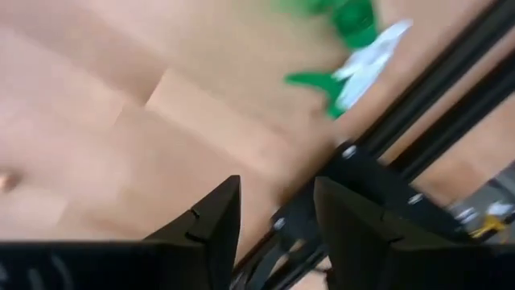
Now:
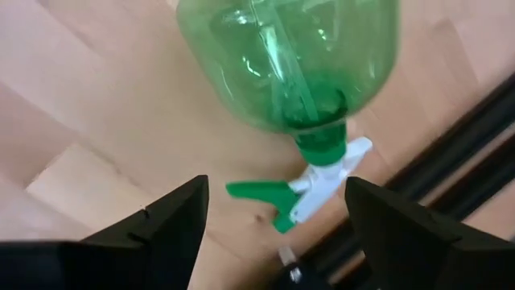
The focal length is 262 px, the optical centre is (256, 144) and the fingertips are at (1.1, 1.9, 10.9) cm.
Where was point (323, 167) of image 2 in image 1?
[362, 50]
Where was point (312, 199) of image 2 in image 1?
[356, 84]
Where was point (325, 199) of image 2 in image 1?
[368, 84]
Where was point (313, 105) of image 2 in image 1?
out of view
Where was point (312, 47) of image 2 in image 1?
out of view
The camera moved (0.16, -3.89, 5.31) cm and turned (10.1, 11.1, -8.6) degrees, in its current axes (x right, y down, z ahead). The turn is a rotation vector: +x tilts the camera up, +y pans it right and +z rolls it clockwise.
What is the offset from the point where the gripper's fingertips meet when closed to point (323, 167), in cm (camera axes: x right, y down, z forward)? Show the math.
Same point in image 1: (362, 50)
Lens distortion: small
Without the rotation = (362, 50) rotated by (-10.1, -11.1, 8.6) degrees = (312, 115)
Disparity in y = 115 - 167 = -52 px
Pixels from centre = 115 - 144 = -29 px
Depth = (focal length * move down - pixels from centre * move ahead) / disparity = (262 * (-3.89) - (-29) * 5.31) / (-52) = (-1019.18 - (-153.99)) / (-52) = -865.19 / (-52) = 16.6 cm
Right of the camera = (x - centre x) * depth / focal length = (323 - 256) * 16.6 / 262 = 4.2 cm
Down from the camera = (y - centre y) * depth / focal length = (167 - 144) * 16.6 / 262 = 1.5 cm
Offset = (right, down, depth) - fingertips = (4.2, 1.5, 16.6) - (1.1, 1.9, 10.9) = (3.1, -0.4, 5.7) cm
Is that point where the fingertips would close? no
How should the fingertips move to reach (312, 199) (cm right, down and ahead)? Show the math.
Same point in image 1: (356, 84)
Lens distortion: small
Without the rotation = (356, 84) rotated by (-10.1, -11.1, 8.6) degrees = (304, 144)
Disparity in y = 144 - 199 = -55 px
Pixels from centre = 144 - 144 = 0 px
Depth = (focal length * move down - pixels from centre * move ahead) / disparity = (262 * (-3.89) - 0 * 5.31) / (-55) = (-1019.18 - 0) / (-55) = -1019.18 / (-55) = 18.5 cm
Right of the camera = (x - centre x) * depth / focal length = (312 - 256) * 18.5 / 262 = 4.0 cm
Down from the camera = (y - centre y) * depth / focal length = (199 - 144) * 18.5 / 262 = 3.9 cm
Offset = (right, down, depth) - fingertips = (4.0, 3.9, 18.5) - (1.1, 1.9, 10.9) = (2.9, 2.0, 7.6) cm
Is that point where the fingertips would close? no
